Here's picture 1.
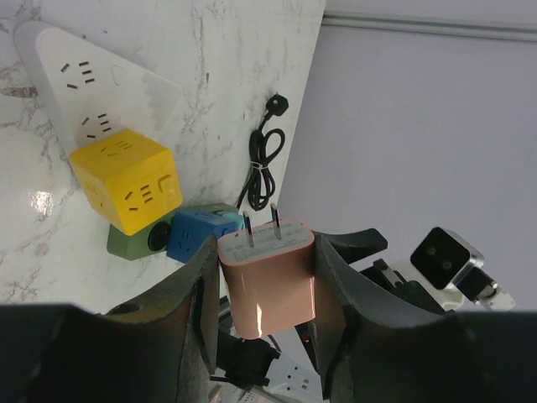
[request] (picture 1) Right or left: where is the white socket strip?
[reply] left
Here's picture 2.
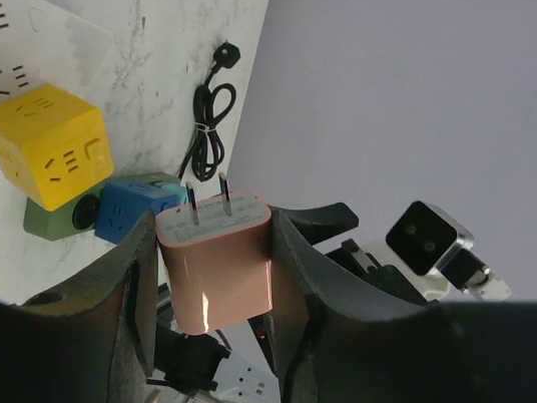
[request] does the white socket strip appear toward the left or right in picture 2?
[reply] left
